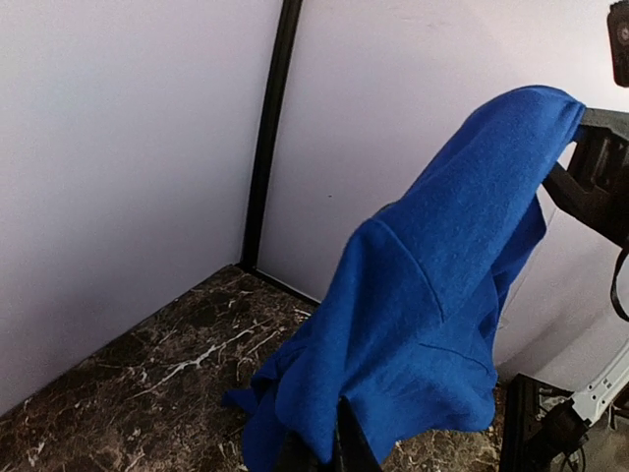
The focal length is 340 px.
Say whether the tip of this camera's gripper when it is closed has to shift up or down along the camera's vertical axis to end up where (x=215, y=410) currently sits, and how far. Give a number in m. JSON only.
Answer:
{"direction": "down", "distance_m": 0.221}

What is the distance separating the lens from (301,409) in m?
0.074

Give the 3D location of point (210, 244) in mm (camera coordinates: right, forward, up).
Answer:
(-218, 721, -23)

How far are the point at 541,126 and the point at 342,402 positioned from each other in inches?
4.44

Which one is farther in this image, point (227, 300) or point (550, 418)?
point (227, 300)

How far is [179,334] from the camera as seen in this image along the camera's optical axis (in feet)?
1.904

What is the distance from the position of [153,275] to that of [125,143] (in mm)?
266

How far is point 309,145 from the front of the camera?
68.7 centimetres

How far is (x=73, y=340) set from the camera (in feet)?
1.454

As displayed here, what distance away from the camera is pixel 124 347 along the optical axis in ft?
1.697

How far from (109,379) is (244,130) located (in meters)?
0.536

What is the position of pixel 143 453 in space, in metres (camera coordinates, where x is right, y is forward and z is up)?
(-0.234, 0.366, -0.310)

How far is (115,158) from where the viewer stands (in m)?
0.422

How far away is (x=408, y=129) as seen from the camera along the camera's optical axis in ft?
1.885

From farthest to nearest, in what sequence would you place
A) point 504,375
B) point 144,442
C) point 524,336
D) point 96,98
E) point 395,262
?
point 504,375 > point 524,336 > point 144,442 > point 96,98 > point 395,262

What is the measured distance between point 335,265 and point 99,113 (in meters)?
0.563

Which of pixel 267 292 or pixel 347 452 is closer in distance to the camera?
pixel 347 452

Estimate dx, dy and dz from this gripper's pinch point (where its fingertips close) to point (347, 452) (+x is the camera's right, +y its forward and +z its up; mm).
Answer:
(6, -29, 6)

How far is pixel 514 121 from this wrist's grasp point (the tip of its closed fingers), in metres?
0.116

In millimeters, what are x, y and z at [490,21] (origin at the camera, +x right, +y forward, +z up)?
(301, 428, 354)

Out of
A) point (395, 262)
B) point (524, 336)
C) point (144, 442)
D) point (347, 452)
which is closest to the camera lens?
point (347, 452)

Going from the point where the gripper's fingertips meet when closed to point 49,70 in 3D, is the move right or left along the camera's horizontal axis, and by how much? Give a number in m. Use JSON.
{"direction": "left", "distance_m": 0.304}

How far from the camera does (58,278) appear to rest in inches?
15.47

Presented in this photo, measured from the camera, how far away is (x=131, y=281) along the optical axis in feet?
1.759

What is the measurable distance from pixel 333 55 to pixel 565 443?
799 mm

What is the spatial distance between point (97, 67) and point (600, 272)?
87.5 centimetres

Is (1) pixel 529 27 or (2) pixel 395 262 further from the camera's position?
(1) pixel 529 27
